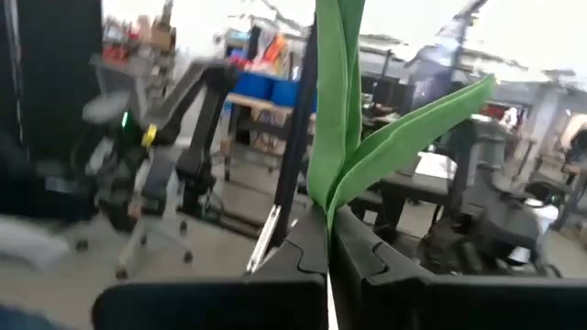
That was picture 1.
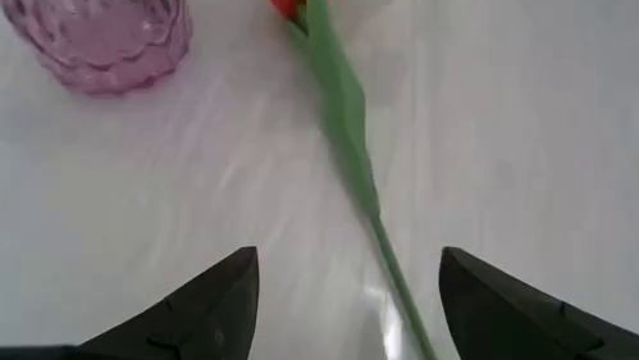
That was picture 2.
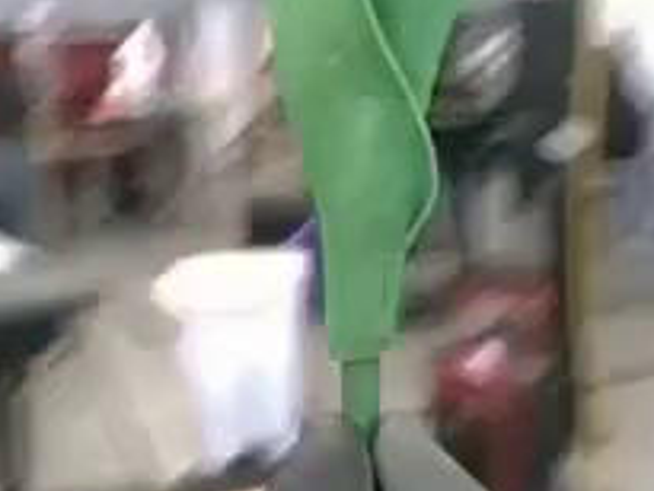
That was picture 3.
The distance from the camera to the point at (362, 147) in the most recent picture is 0.10m.
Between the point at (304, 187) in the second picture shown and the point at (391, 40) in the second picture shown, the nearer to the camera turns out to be the point at (304, 187) in the second picture shown.
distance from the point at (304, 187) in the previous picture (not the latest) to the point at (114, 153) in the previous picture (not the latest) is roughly 0.08m
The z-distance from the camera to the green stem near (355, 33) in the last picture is 0.10m.
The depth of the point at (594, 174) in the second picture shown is 0.18m.
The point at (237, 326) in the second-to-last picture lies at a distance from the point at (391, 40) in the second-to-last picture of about 0.17m.
